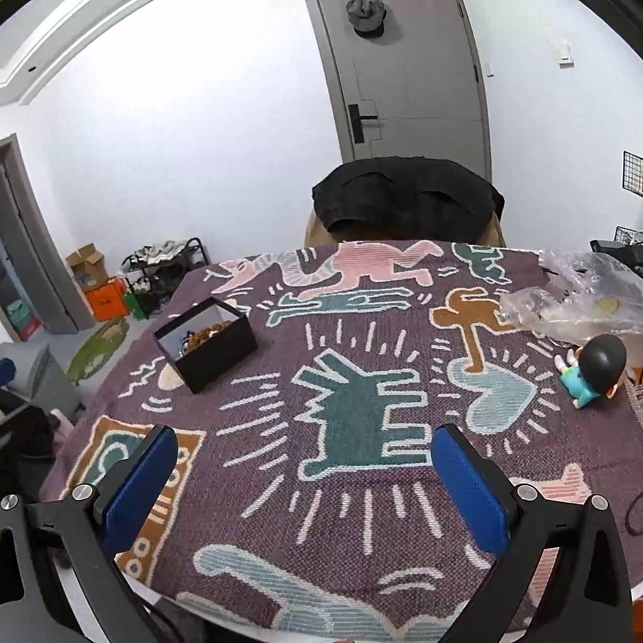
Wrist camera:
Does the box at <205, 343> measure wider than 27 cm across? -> No.
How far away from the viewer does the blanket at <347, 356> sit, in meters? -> 0.388 m.
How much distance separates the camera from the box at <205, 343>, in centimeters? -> 37.4 cm.
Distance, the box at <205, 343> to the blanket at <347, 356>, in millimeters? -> 182 mm.
